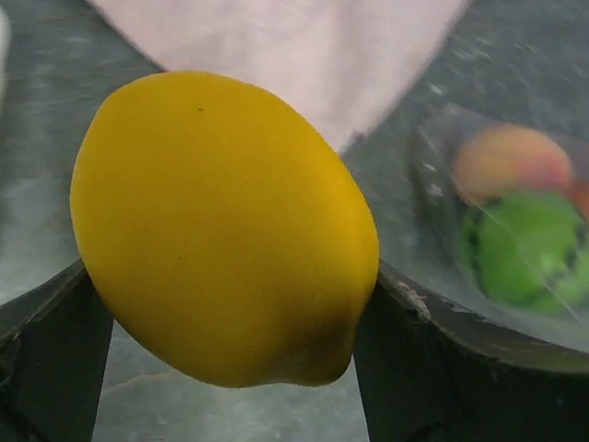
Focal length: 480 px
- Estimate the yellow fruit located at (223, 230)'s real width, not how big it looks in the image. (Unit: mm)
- 73mm.
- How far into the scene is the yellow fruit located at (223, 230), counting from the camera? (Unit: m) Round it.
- 0.10m.
